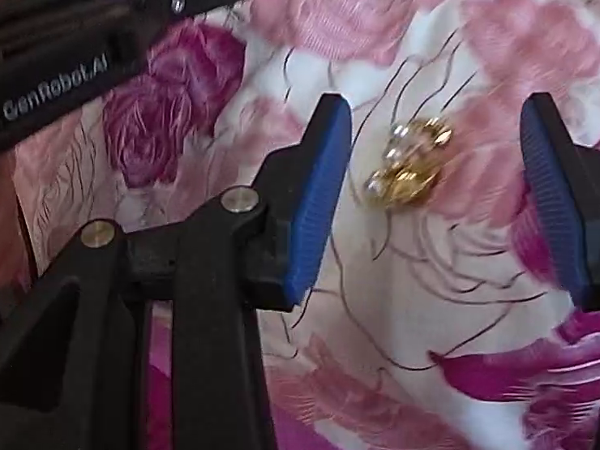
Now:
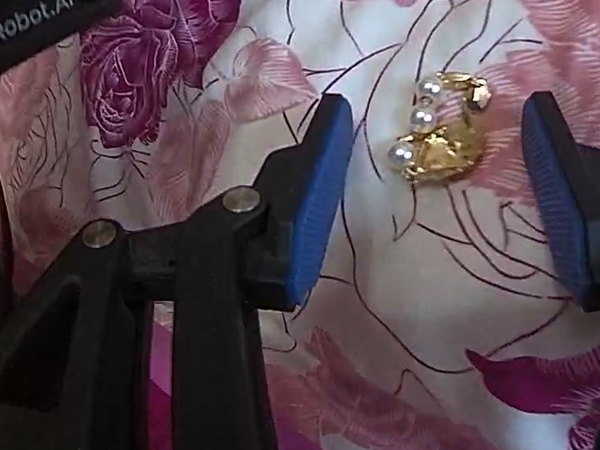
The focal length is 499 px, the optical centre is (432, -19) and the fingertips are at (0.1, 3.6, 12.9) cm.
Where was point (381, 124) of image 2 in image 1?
[361, 163]
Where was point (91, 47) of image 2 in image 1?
[113, 102]
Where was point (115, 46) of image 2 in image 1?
[135, 101]
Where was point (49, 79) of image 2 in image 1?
[74, 129]
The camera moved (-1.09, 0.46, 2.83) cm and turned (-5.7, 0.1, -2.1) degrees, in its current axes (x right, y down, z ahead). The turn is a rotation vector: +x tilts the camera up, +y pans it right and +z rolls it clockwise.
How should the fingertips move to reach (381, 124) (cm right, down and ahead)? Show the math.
Match in image 1: (361, 163)
Lens distortion: too large to triangulate
Depth ≈ 12.6 cm
Right of the camera = (x − centre x) × depth ÷ focal length = (381 − 432) × 12.6 ÷ 499 = -1.3 cm
Down from the camera = (y − centre y) × depth ÷ focal length = (124 − (-19)) × 12.6 ÷ 499 = 3.6 cm
From the fingertips = (right, down, depth) − fingertips = (-1.3, 3.6, 12.6) − (0.1, 3.6, 12.9) = (-1.4, 0.0, -0.3) cm
If I closed now, would that point be between the fingertips? yes
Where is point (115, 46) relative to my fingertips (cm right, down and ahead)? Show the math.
Match in image 1: (135, 101)
Lens distortion: too large to triangulate
Depth ≈ 16.8 cm
Right of the camera ≈ -12.6 cm
Down from the camera ≈ 2.6 cm
From the fingertips = (right, down, depth) − fingertips = (-12.6, 2.6, 16.8) − (0.1, 3.6, 12.9) = (-12.7, -1.0, 3.9) cm
If I closed now, would that point be between the fingertips? no
